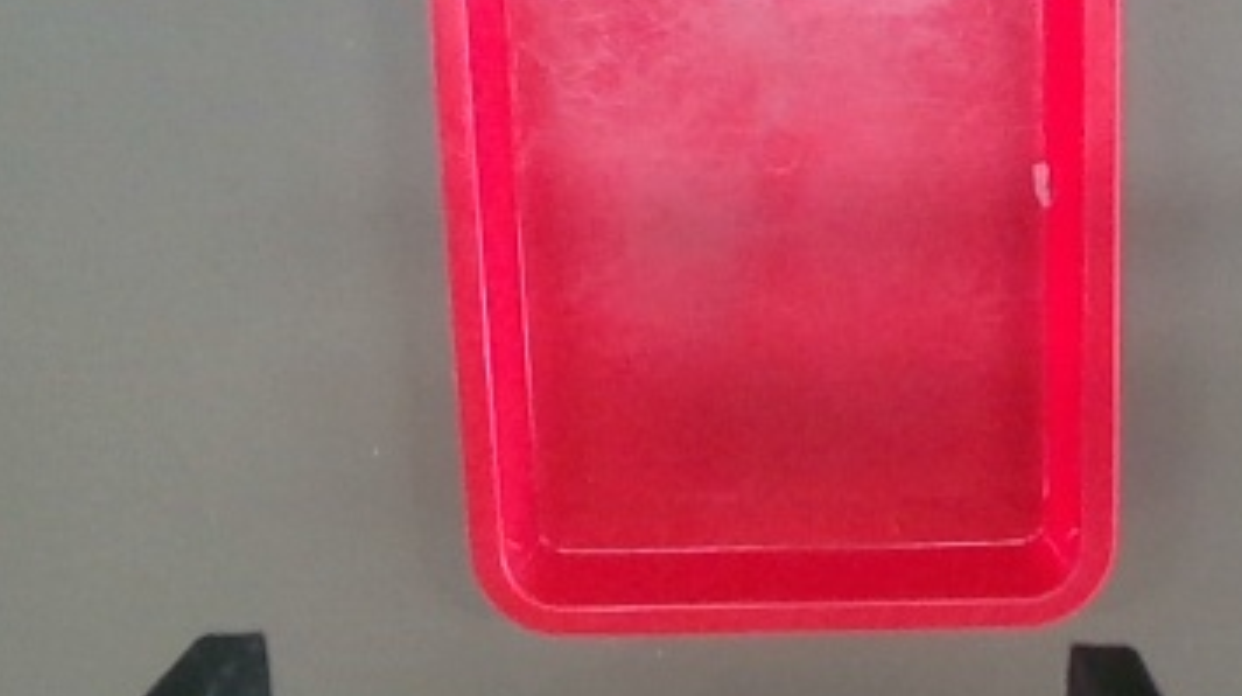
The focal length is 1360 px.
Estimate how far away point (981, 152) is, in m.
0.556
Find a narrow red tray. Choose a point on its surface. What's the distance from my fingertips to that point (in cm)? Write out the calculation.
Where the fingertips would meet: at (682, 673), depth ~ 16.4 cm
Narrow red tray: at (781, 61), depth ~ 55.3 cm
Forward = object depth - fingertip depth = 55.3 - 16.4 = 38.9 cm
Right of the fingertips ~ 1.5 cm
Down from the fingertips ~ -10.8 cm
Straight-line distance = sqrt(forward**2 + right**2 + down**2) = sqrt(38.9**2 + 1.5**2 + (-10.8)**2) = 40.4 cm
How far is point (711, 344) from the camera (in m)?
0.572
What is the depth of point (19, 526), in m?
0.597
